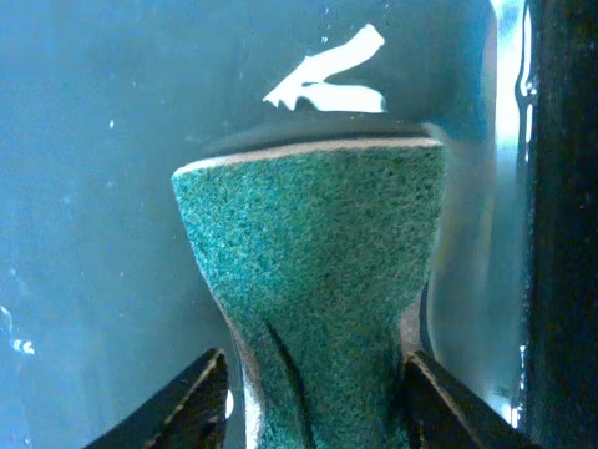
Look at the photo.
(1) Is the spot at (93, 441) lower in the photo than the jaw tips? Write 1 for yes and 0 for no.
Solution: 1.
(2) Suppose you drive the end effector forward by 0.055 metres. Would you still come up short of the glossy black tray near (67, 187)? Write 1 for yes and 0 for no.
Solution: 0
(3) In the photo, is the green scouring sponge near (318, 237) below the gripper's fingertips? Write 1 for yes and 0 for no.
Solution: 0.
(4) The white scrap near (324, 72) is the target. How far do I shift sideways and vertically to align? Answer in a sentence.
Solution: Move 0.003 metres to the right and 0.063 metres up.
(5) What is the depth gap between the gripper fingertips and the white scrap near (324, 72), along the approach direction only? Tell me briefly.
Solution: 0.034 metres ahead.
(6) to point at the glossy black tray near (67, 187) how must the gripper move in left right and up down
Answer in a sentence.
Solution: Shift 0.065 metres to the left and 0.036 metres up.
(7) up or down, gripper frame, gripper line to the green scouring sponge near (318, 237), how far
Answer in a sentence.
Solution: Shift 0.036 metres up to line up.
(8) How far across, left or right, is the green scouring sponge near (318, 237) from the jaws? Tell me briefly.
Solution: 0.001 metres to the right, more or less.
